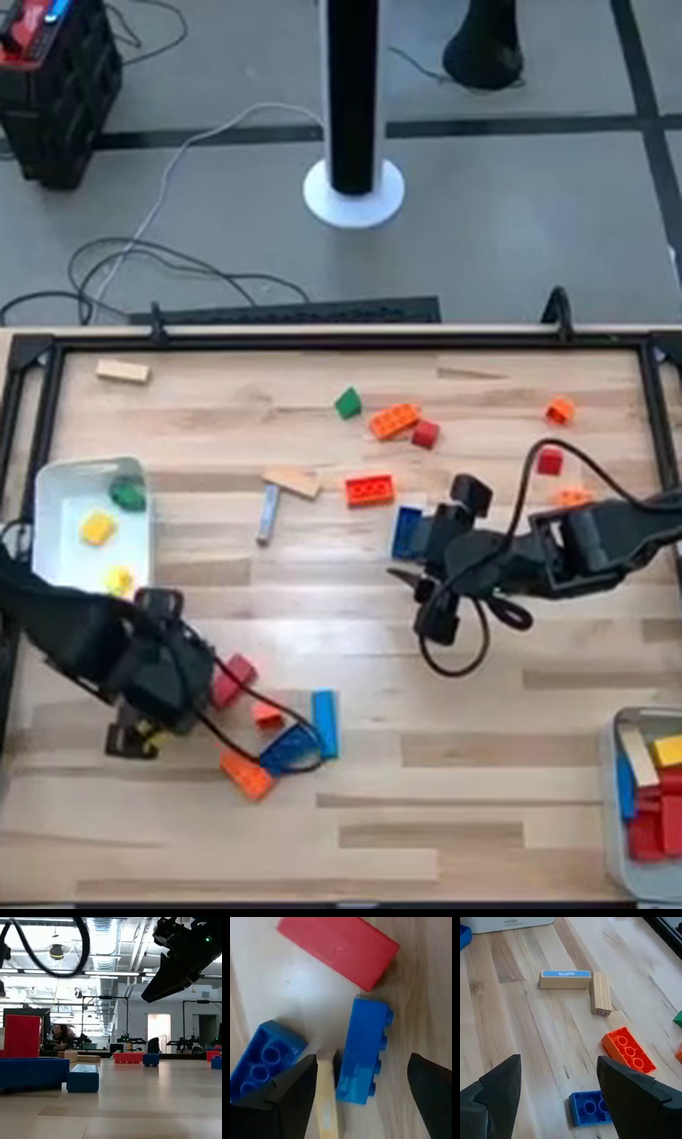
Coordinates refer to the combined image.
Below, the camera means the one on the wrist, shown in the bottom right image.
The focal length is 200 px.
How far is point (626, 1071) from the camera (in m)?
0.08
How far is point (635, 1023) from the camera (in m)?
0.29
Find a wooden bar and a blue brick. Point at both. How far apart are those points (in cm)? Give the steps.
Wooden bar: pixel (600, 992), depth ~ 29.5 cm
Blue brick: pixel (588, 1105), depth ~ 20.4 cm
Gap across the image ~ 13.8 cm
Depth gap = 29.5 - 20.4 = 9.1 cm
Straight-line distance = sqrt(gap across the image**2 + depth gap**2) = sqrt(13.8**2 + 9.1**2) = 16.5 cm
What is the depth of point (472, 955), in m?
0.32
